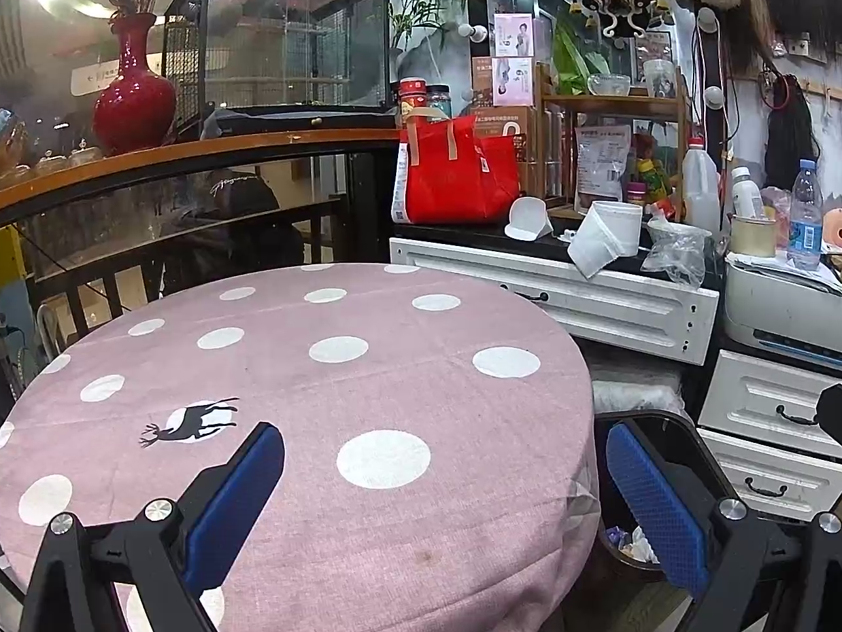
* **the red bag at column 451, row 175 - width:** 31.2 centimeters
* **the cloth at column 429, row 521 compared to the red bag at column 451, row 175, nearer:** the cloth
